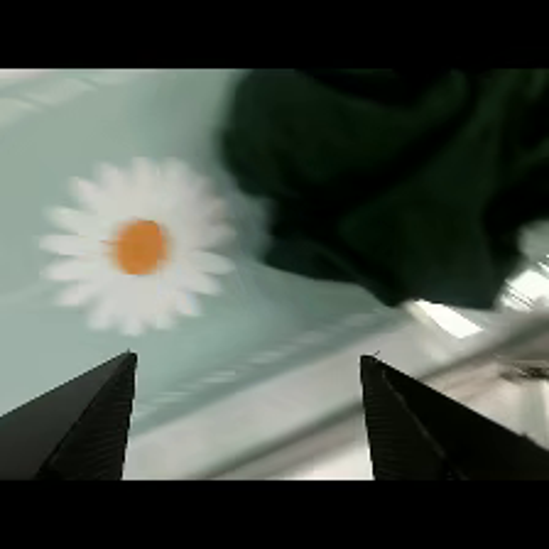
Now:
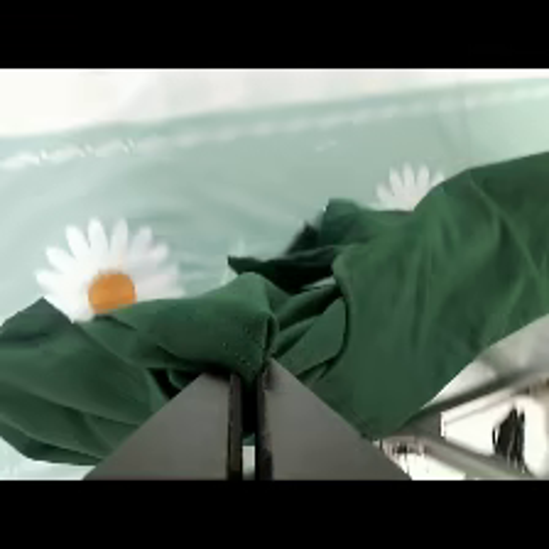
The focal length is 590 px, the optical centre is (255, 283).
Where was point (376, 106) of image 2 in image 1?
out of view
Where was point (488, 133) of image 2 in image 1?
out of view
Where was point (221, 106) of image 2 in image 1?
out of view
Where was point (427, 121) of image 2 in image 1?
out of view
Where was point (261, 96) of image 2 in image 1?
out of view
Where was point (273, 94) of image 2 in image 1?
out of view
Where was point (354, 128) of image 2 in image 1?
out of view
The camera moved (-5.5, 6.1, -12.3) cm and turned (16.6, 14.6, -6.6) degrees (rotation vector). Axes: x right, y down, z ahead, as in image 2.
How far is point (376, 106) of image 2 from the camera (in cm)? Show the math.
In image 1: out of view, so can't triangulate
Depth ≈ 56.7 cm
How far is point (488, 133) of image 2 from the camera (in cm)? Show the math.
In image 1: out of view, so can't triangulate
Depth ≈ 62.6 cm
